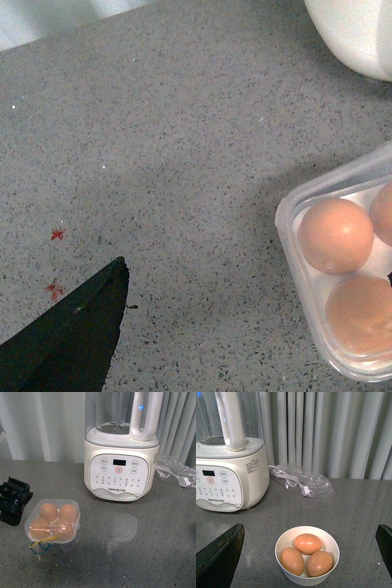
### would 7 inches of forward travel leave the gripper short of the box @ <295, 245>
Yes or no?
no

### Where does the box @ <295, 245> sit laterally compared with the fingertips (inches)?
1.2 inches to the right

